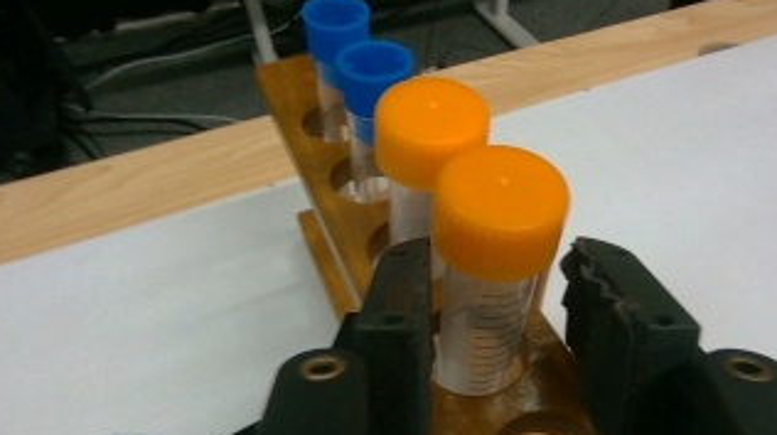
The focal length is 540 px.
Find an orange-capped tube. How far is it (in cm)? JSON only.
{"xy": [500, 190], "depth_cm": 8.2}
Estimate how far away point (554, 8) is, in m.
1.83
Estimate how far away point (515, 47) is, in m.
1.62
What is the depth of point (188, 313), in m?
0.22
